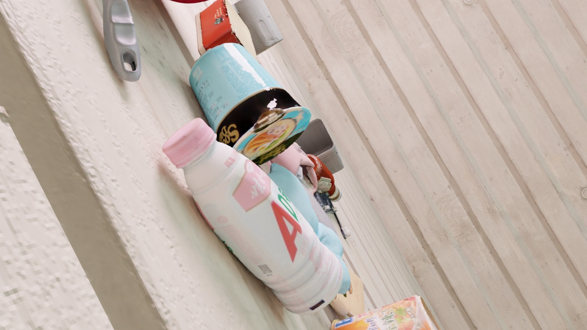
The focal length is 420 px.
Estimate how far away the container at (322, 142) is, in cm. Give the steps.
Edges: (309, 122), (336, 172)
Real size ≈ 12.8 cm
Apparent size = sqrt((336 - 309)^2 + (172 - 122)^2) = 57 px
Depth = focal length * real size / apparent size = 420 * 12.8 / 57 = 94.3 cm
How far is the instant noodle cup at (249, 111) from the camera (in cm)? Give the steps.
Edges: (196, 60), (287, 148)
Real size ≈ 14.6 cm
Apparent size = sqrt((287 - 196)^2 + (148 - 60)^2) = 127 px
Depth = focal length * real size / apparent size = 420 * 14.6 / 127 = 48.3 cm
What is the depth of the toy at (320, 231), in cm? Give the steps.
Edges: (274, 163), (349, 289)
Real size ≈ 16.7 cm
Apparent size = sqrt((349 - 274)^2 + (289 - 163)^2) = 147 px
Depth = focal length * real size / apparent size = 420 * 16.7 / 147 = 47.7 cm
